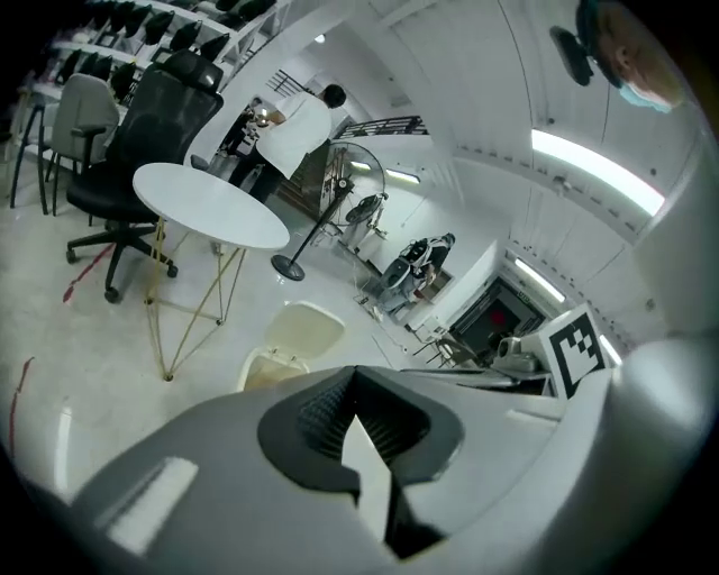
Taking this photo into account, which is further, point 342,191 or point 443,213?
point 443,213

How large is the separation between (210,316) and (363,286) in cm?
261.4

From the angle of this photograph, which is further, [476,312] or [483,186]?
[476,312]

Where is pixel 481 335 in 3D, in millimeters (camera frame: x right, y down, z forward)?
(4306, 1697, 4863)

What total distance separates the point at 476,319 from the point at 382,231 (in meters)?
4.441

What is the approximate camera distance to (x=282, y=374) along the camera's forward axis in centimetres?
52.2

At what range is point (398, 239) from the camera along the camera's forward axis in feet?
12.967

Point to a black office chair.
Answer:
[146, 135]

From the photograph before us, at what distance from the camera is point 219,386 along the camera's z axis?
1.808 ft

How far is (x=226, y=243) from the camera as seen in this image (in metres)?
0.281

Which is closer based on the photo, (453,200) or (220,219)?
(220,219)

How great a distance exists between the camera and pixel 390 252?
3.996 metres

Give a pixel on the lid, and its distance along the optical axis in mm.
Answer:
(303,334), 444 mm

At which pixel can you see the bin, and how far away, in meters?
[270, 365], 0.484 meters

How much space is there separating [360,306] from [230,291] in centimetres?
176.0

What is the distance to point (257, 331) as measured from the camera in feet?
3.087

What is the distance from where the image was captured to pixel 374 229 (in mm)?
4147

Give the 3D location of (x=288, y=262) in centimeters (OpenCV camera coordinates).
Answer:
(-75.9, -26.6, 186.0)

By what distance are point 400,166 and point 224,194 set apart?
5030mm

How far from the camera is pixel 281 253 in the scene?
79.92 inches
